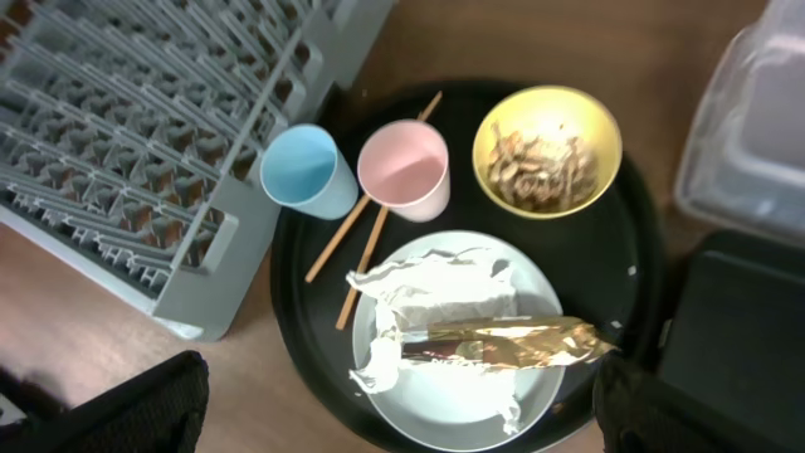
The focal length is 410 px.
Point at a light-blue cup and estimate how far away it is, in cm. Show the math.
Location: (308, 183)
Opposite edges: (281, 134), (329, 218)
Size in pixels = √((329 − 281)² + (218 − 134)²) = 97 px
True size ≈ 9.2 cm
Distance = focal length × true size / size in pixels = 410 × 9.2 / 97 = 38.9 cm
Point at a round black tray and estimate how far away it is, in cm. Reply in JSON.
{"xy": [594, 249], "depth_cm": 36.1}
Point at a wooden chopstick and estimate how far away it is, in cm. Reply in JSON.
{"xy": [437, 98], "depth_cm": 43.7}
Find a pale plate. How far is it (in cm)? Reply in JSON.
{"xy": [440, 415], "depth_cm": 35.3}
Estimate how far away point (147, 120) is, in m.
0.544
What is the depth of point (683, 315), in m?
0.332
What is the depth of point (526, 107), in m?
0.372
